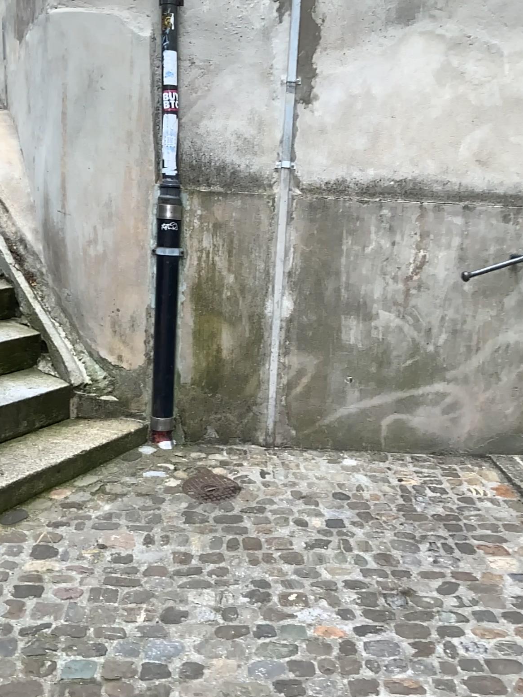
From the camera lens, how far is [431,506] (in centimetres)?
317

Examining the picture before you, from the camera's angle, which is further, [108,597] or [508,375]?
[508,375]

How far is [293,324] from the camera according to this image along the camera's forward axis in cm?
360

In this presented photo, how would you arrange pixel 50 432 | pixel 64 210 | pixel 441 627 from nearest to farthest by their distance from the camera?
pixel 441 627 < pixel 50 432 < pixel 64 210

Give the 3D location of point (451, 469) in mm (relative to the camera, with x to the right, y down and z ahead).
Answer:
(942, 600, 3554)

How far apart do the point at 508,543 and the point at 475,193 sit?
66.7 inches

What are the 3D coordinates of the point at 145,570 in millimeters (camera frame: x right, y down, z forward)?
(-414, 791, 2565)

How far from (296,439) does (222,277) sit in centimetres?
90

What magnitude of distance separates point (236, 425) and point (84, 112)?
170 centimetres

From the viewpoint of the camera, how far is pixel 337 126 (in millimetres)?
3497

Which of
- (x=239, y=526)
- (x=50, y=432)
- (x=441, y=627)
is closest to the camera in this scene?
(x=441, y=627)

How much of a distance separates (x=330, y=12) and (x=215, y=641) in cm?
281

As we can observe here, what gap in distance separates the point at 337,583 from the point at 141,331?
5.31 feet

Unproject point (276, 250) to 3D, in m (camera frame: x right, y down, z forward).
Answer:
(0.07, -0.48, 3.55)

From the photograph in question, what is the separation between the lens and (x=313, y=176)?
138 inches

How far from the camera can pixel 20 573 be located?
248cm

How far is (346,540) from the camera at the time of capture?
2.86m

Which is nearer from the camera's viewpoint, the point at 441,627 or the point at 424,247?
the point at 441,627

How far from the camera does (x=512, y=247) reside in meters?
3.59

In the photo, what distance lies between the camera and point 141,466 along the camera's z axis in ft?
10.9

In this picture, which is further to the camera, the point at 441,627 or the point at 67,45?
the point at 67,45

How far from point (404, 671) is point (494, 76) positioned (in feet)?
9.07

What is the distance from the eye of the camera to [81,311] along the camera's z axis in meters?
3.70
